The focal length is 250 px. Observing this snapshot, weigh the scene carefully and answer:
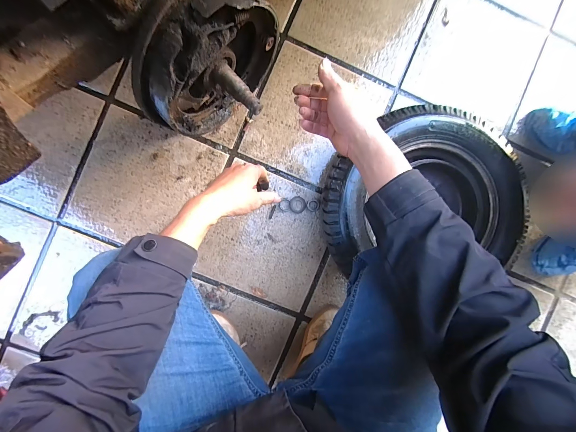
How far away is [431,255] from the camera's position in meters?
0.259

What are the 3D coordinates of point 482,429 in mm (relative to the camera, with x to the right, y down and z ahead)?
(141, 155, 182)

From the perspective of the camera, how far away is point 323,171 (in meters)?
0.666

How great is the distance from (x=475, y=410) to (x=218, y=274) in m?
0.562

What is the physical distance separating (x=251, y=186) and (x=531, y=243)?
2.770ft

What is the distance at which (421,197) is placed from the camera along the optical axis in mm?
271

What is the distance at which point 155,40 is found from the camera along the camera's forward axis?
271mm

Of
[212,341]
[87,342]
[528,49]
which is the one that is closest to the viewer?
[87,342]

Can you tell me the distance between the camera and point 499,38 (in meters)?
0.699

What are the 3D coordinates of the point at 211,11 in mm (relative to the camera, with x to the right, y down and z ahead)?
(-83, -222, 271)

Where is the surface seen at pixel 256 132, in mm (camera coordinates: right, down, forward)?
(-81, -217, 647)

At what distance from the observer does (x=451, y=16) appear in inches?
27.30

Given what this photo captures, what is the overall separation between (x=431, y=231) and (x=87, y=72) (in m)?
0.435

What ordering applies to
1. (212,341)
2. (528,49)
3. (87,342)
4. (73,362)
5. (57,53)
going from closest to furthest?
(73,362)
(87,342)
(57,53)
(212,341)
(528,49)

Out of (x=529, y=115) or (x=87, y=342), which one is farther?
(x=529, y=115)

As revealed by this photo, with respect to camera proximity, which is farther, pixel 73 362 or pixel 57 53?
pixel 57 53

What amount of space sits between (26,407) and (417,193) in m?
0.406

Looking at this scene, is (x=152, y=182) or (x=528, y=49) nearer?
(x=152, y=182)

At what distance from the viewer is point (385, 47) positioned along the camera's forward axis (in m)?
0.667

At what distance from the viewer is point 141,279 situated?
0.275 meters

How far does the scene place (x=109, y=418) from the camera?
22.3 centimetres

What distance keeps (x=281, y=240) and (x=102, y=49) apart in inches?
19.35

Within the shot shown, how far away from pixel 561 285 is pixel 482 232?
1.266 feet
